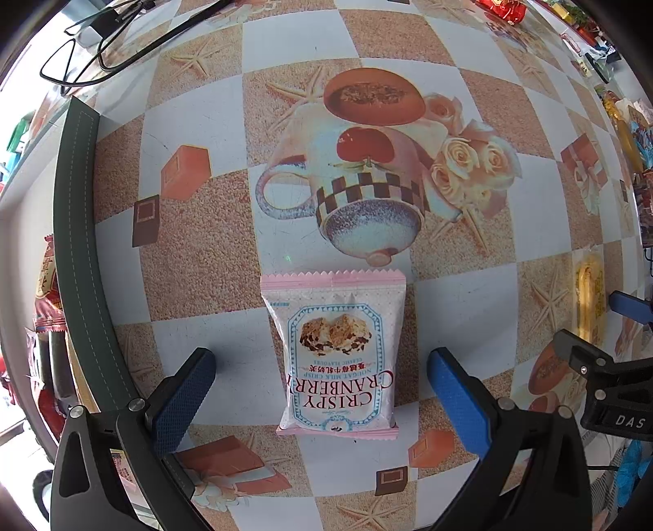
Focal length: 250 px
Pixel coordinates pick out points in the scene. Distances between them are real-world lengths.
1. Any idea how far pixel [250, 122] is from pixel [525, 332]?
Roughly 190 millimetres.
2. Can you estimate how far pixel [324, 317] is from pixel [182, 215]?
Roughly 83 millimetres.
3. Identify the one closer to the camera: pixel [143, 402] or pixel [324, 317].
Pixel [143, 402].
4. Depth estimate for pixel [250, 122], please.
Roughly 103 millimetres.
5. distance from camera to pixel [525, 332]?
Roughly 109 millimetres.
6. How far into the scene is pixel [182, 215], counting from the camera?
Roughly 106 millimetres.
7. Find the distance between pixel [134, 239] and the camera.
Roughly 107 millimetres.
